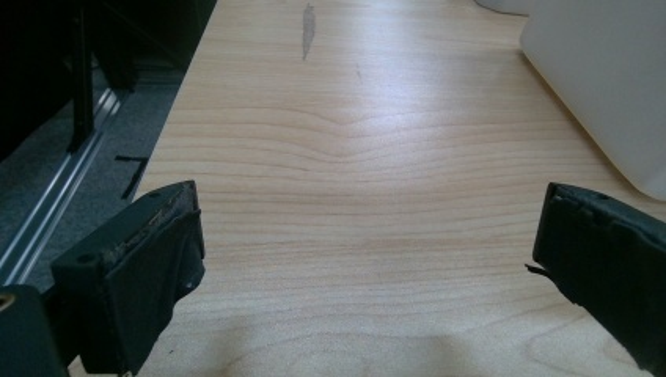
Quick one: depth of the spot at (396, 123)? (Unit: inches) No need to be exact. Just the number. 7
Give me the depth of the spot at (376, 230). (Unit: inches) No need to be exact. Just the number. 5
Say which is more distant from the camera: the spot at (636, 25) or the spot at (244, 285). spot at (636, 25)
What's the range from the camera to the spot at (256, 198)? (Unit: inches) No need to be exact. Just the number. 6
